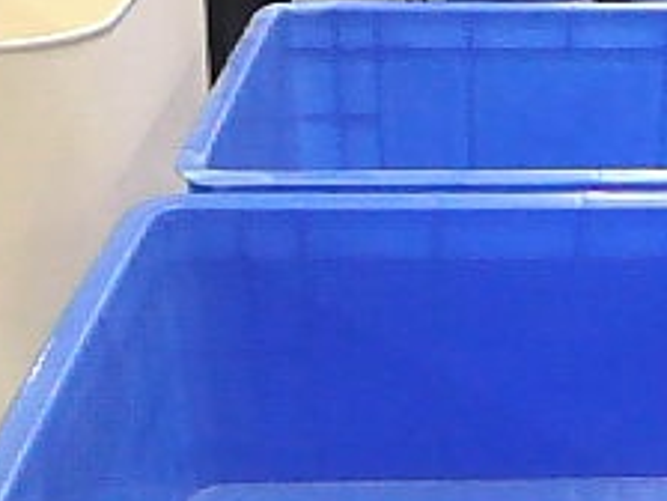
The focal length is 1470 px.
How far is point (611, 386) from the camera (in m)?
0.74
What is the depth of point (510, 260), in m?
0.71
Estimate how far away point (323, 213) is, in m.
0.70
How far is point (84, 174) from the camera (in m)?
0.75
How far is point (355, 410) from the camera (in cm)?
74.0
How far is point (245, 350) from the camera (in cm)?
72.1
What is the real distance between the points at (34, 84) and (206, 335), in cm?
14.9
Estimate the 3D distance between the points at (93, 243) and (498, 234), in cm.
22.1
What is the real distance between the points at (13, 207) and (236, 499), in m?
0.19
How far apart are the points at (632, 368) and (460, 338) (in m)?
0.09
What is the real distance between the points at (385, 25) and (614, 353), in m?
0.38
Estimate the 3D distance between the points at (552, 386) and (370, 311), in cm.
9.9
